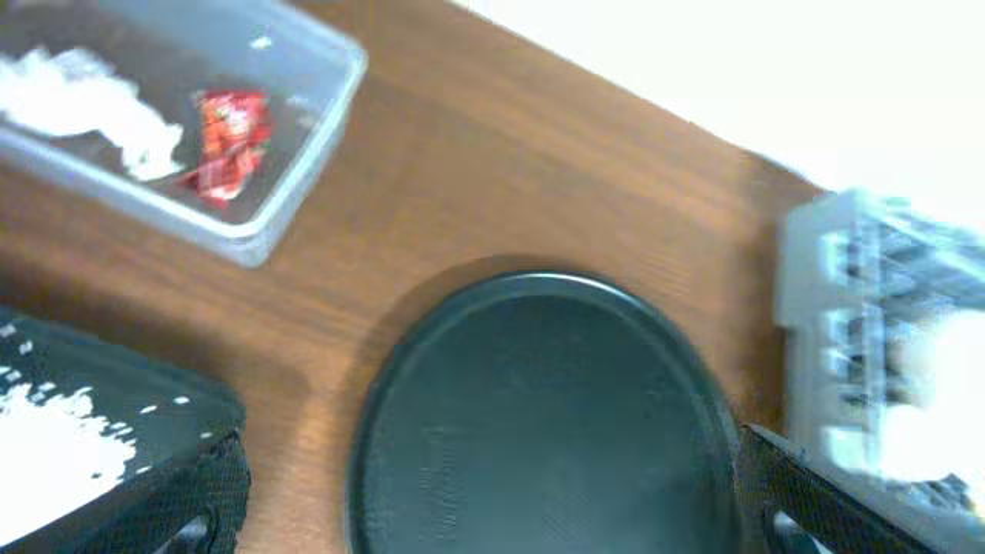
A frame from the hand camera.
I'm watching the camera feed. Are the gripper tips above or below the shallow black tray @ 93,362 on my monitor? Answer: below
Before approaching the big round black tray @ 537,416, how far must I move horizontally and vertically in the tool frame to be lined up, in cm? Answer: right: 4 cm / down: 23 cm
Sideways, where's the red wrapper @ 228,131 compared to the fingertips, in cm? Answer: left: 22 cm
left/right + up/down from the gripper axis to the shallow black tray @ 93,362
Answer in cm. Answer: left: 28 cm / down: 13 cm
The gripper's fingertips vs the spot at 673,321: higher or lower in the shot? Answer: lower
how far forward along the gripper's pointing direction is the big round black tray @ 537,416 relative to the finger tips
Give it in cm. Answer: 27 cm
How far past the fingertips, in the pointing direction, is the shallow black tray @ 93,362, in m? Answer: 0.21 m
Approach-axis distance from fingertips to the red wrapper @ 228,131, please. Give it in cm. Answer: 35 cm
